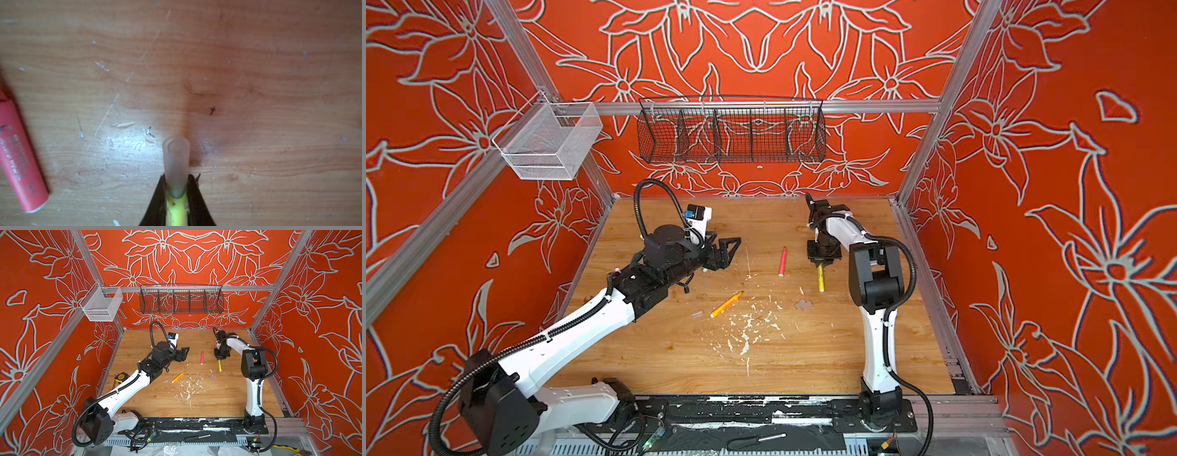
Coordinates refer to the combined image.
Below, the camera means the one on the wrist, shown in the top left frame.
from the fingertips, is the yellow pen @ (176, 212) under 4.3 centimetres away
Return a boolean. True
